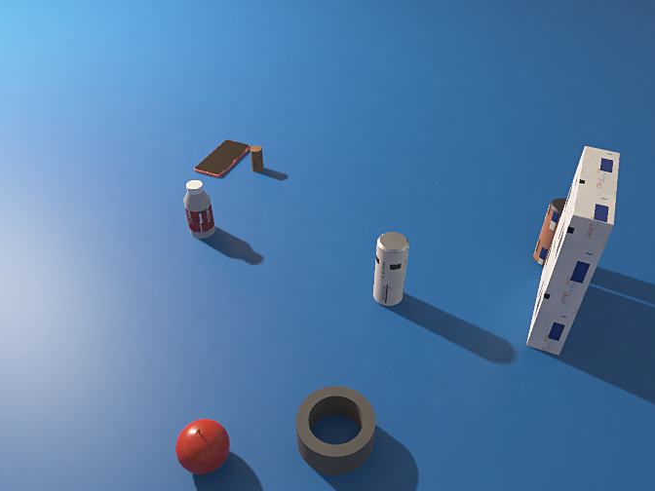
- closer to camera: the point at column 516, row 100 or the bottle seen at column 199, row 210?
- the bottle seen at column 199, row 210
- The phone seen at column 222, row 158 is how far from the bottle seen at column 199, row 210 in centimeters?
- 29.0 centimeters
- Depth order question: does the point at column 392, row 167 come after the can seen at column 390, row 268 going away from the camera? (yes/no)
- yes
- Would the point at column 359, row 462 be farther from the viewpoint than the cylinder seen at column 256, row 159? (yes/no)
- no
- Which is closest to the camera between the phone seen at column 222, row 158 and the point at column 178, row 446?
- the point at column 178, row 446
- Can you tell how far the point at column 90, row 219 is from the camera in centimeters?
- 119.5 centimeters
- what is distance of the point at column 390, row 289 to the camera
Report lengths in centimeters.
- 97.4 centimeters
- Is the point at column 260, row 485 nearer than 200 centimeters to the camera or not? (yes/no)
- yes
